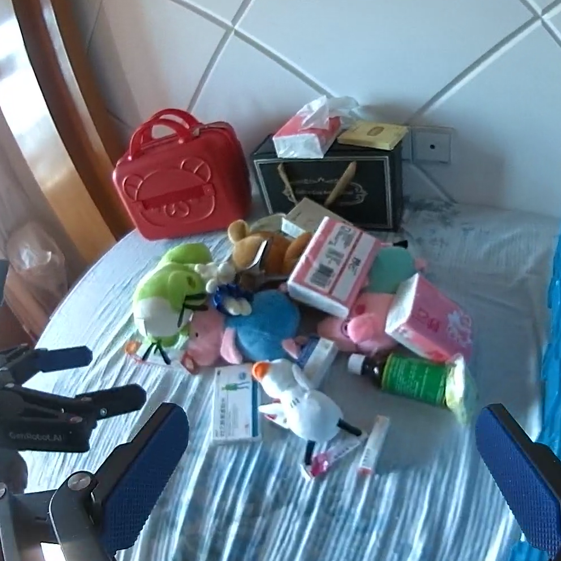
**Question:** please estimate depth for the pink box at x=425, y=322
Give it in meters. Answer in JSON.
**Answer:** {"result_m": 0.424}

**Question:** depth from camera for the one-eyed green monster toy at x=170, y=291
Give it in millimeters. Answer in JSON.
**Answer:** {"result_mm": 473}

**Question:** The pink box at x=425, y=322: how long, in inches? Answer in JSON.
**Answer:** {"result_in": 5.2}

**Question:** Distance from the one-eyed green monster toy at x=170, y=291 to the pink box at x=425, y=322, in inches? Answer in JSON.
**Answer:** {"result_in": 14.1}

